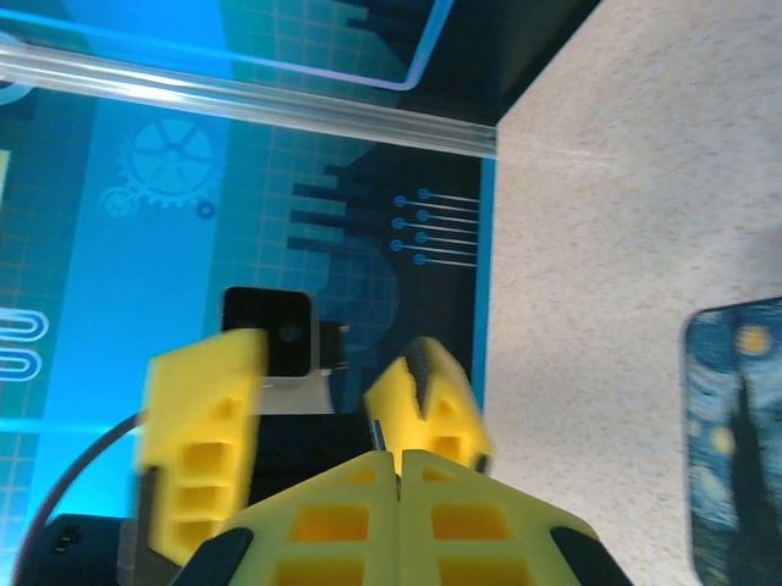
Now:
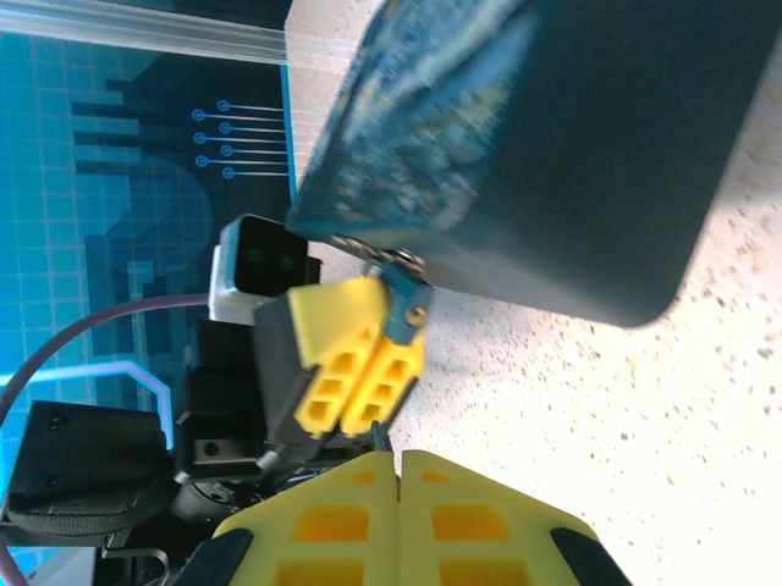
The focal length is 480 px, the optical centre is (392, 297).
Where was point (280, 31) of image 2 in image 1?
[491, 127]
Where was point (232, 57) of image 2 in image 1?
[439, 149]
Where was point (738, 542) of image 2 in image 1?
out of view
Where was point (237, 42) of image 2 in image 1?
[446, 135]
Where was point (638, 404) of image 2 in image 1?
out of view
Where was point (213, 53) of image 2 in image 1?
[422, 144]
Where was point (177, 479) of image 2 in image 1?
out of view
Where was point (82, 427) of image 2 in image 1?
moved
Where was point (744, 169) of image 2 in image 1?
out of view
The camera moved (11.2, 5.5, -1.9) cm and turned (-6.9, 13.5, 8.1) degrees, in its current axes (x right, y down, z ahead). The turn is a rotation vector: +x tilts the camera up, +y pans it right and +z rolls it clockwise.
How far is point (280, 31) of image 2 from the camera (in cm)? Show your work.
Match in image 1: (491, 127)
Lens distortion: small
Without the rotation = (491, 127) rotated by (6.9, -13.5, -8.1) degrees = (349, 57)
Shift in x = 349 - 280 = 69 px
Pixels from centre = 349 - 392 = -43 px
Depth = (focal length * move right - pixels from centre * move ahead) / shift = (480 * 11.2 - (-43) * (-1.9)) / 69 = (5376 - 81.7) / 69 = 5294.3 / 69 = 76.7 cm
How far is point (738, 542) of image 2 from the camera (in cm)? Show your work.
Match in image 1: out of view, so can't triangulate
Depth by eye ~ 16.6 cm
